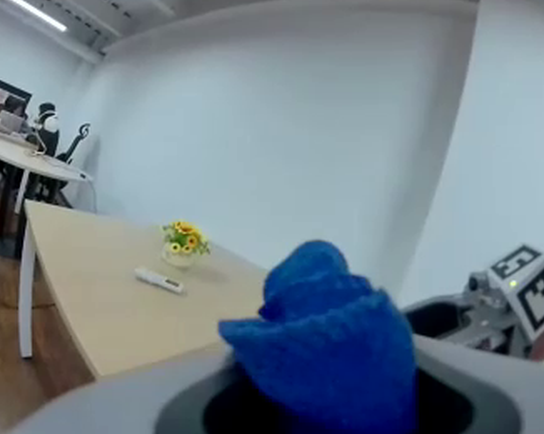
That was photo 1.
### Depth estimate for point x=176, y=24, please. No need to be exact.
Approx. 2.3 m

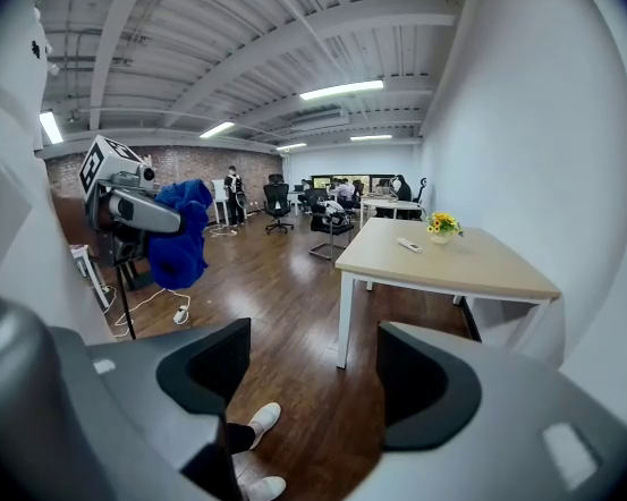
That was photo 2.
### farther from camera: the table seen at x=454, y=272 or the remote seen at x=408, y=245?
The remote

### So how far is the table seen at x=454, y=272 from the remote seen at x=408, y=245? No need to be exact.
Approx. 0.3 m

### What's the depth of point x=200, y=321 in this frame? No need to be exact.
Approx. 1.3 m

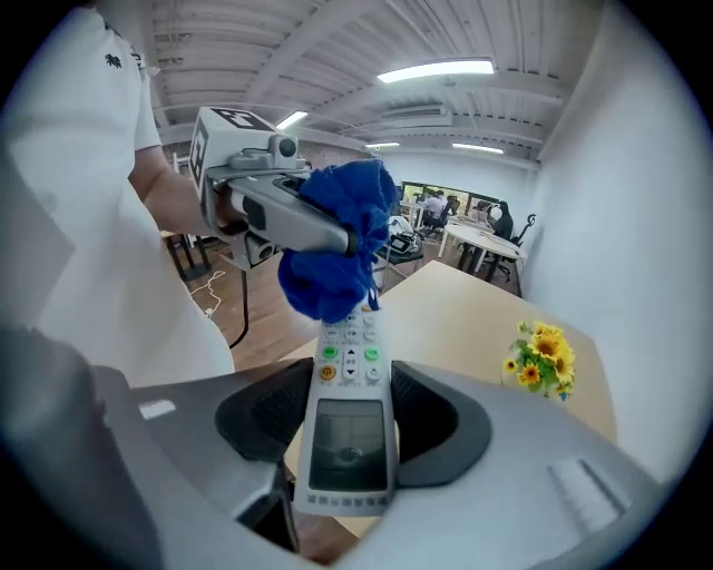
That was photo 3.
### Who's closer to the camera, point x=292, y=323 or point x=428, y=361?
Point x=428, y=361

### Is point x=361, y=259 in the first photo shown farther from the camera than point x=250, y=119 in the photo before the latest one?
No

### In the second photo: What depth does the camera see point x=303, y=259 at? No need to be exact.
Approx. 2.3 m

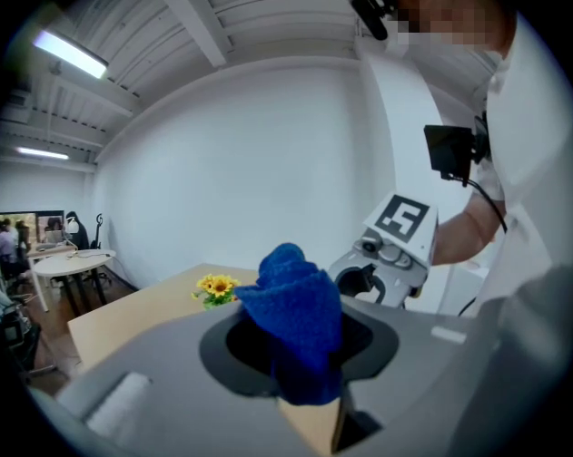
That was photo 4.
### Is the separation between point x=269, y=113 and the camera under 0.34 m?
No

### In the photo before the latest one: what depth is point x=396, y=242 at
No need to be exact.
Approx. 1.6 m

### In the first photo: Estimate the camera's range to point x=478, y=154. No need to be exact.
Approx. 0.7 m

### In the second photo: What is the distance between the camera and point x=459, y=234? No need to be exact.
Approx. 0.7 m

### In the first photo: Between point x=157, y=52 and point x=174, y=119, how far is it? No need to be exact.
Approx. 1.2 m

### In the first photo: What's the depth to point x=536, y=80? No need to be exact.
Approx. 0.5 m

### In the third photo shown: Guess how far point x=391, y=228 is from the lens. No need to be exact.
Approx. 1.6 m

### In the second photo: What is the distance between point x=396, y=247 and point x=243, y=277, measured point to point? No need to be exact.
Approx. 1.7 m

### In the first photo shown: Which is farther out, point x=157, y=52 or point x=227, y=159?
Point x=157, y=52

